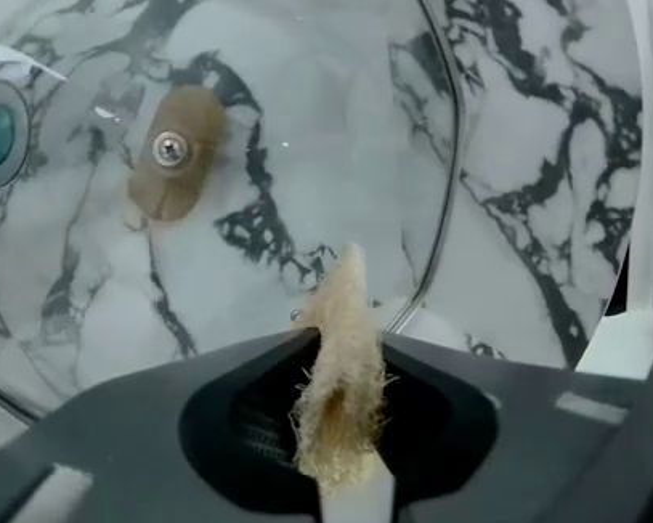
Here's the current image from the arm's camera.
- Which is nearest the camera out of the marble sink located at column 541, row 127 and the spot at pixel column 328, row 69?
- the marble sink located at column 541, row 127
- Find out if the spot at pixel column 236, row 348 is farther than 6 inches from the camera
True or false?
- false
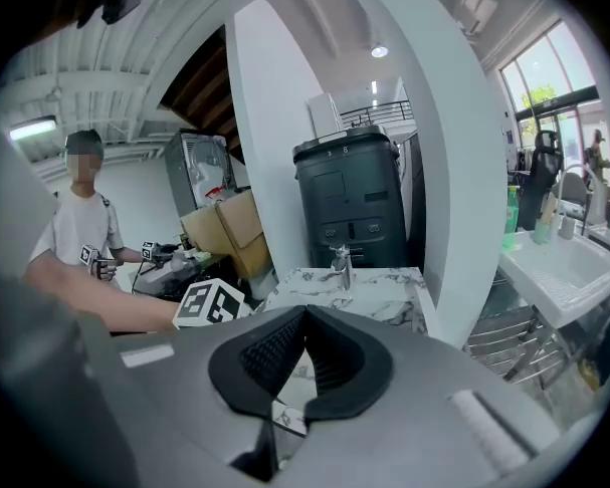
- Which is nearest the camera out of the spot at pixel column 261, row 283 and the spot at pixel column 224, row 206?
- the spot at pixel column 224, row 206
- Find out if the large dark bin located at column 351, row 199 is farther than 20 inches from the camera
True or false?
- true
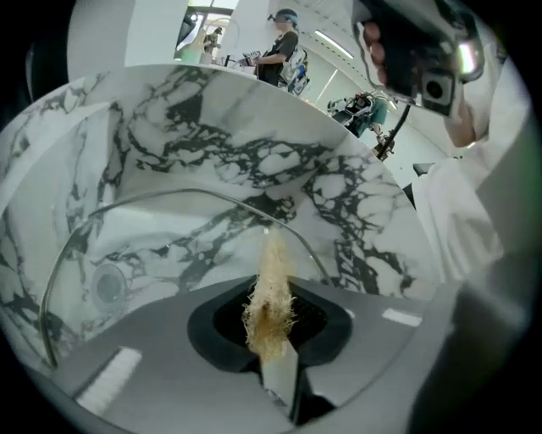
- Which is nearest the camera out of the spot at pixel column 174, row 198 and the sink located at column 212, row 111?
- the sink located at column 212, row 111
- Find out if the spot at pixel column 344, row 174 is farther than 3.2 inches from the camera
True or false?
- true
